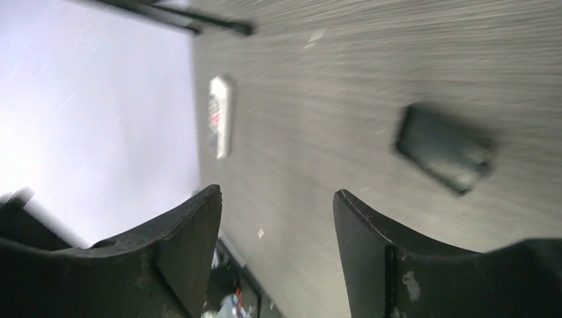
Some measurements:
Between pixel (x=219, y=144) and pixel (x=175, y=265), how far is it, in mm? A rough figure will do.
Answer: 422 millimetres
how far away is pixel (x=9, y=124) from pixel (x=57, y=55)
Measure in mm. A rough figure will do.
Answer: 162 millimetres
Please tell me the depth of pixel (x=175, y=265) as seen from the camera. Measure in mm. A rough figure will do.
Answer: 84 millimetres
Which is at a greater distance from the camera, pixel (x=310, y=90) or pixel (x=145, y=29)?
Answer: Pixel (x=145, y=29)
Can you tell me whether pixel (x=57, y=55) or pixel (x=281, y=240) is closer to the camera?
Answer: Pixel (x=281, y=240)
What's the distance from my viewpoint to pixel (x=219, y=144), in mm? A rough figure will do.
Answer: 495 millimetres
